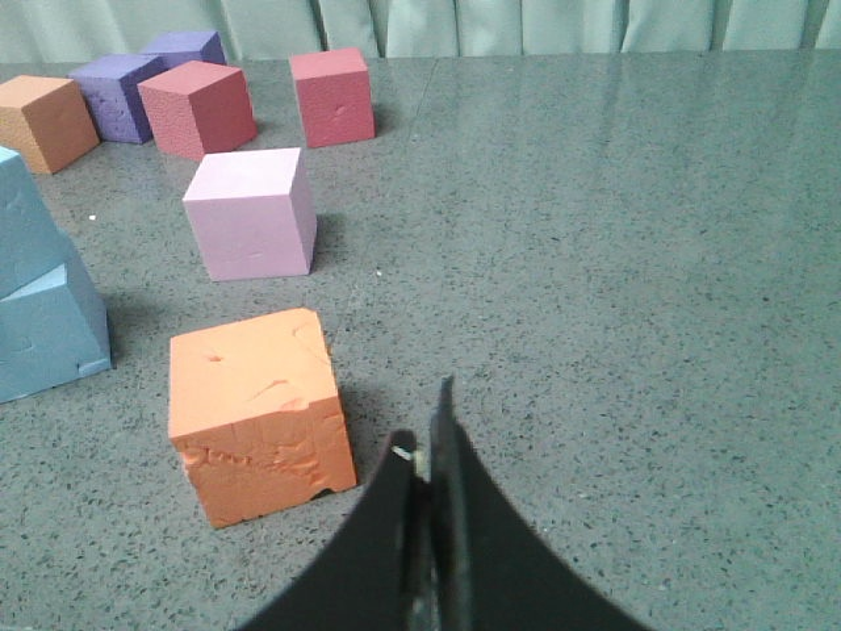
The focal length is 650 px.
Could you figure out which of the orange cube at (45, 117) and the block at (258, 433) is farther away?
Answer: the orange cube
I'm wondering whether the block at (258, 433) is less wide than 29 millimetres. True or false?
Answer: false
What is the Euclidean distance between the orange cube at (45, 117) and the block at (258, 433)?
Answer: 427 millimetres
